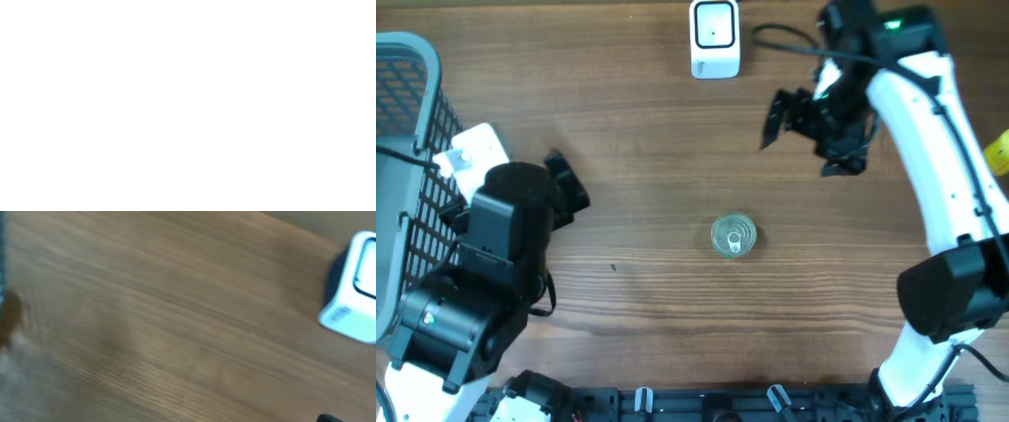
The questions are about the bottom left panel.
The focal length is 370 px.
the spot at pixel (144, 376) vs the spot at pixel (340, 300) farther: The spot at pixel (340, 300).
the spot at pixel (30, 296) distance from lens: 0.44 meters.
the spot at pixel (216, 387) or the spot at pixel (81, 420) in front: The spot at pixel (81, 420).
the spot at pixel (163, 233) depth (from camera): 0.55 meters.
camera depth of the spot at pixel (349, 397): 0.50 meters.
